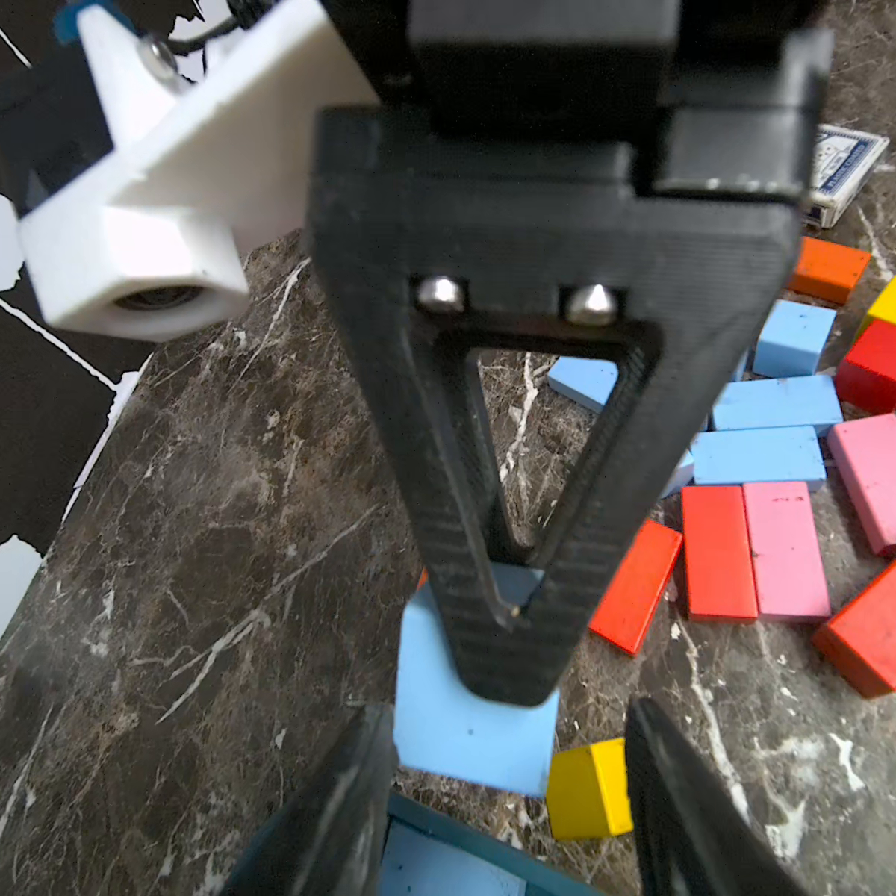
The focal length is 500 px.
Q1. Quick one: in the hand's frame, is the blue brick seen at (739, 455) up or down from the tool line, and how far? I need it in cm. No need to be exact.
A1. Down: 4cm.

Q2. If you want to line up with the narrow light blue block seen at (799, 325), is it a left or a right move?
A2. Right.

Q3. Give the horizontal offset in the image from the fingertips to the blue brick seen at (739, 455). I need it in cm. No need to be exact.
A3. Right: 12cm.

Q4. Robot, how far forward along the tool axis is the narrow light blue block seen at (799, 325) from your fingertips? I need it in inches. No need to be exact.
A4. 8in.

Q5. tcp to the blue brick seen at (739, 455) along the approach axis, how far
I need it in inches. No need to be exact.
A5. 7in.

